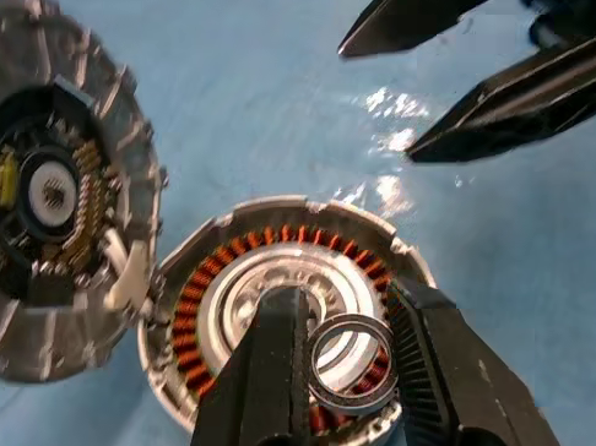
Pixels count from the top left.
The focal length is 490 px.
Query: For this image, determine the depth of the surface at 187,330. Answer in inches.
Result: The surface at 187,330 sits about 6.2 inches away.
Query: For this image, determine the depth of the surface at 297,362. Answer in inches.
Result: The camera is 3.0 inches from the surface at 297,362.
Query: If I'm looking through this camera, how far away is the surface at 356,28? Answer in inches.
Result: Somewhere near 7.5 inches.
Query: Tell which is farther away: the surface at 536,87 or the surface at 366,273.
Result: The surface at 366,273, I'd say.
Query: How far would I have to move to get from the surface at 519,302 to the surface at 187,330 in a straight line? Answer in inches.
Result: That's roughly 5.2 inches.
